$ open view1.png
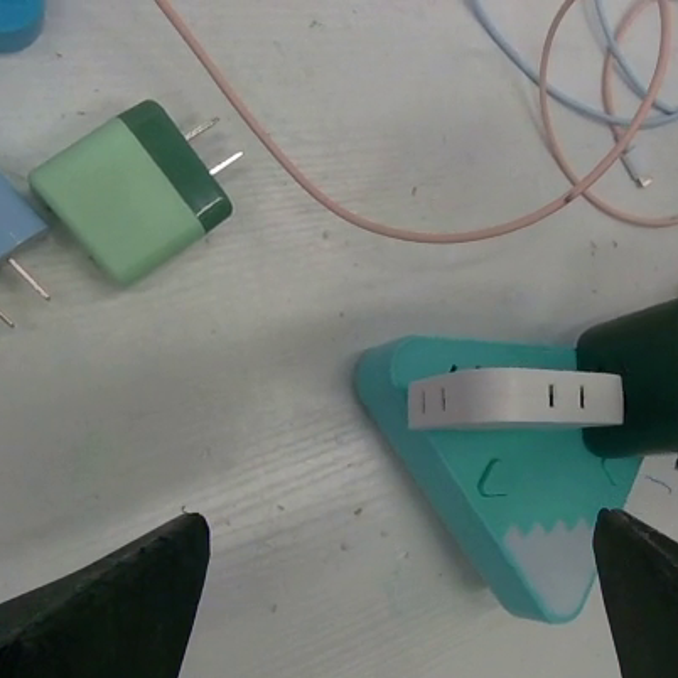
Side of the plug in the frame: left.
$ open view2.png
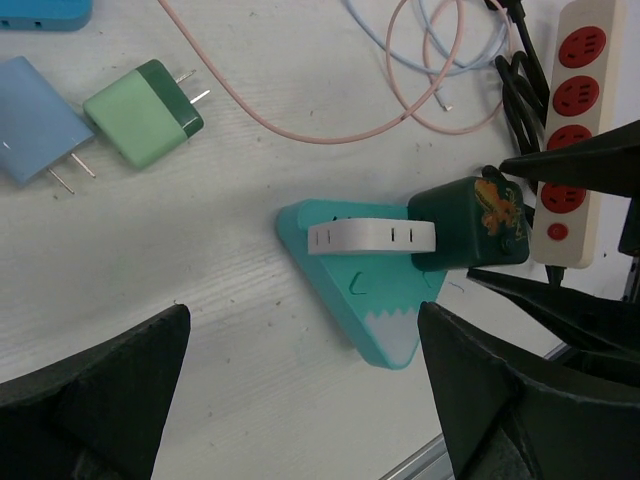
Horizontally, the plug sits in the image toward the left.
